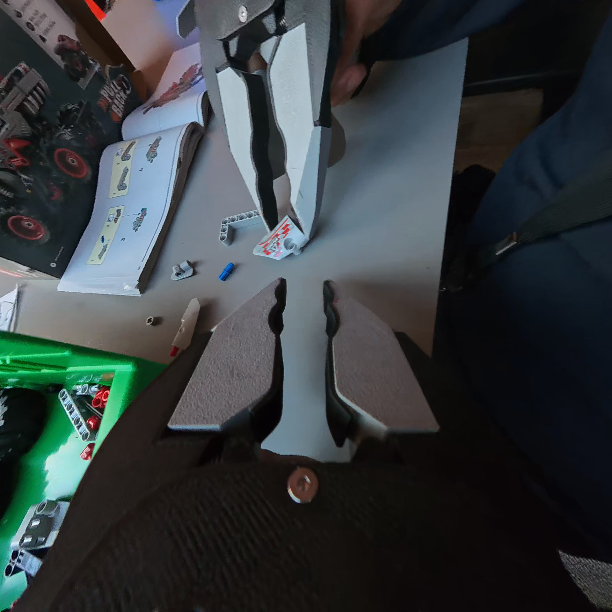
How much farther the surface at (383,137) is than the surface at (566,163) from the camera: five centimetres.
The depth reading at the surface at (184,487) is five centimetres.
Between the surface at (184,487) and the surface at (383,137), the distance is twenty-four centimetres.
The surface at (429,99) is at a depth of twenty centimetres.
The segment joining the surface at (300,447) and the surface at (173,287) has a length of sixteen centimetres.
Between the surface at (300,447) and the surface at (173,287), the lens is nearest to the surface at (300,447).
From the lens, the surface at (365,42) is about twenty-one centimetres away.
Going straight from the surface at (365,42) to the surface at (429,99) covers seven centimetres.
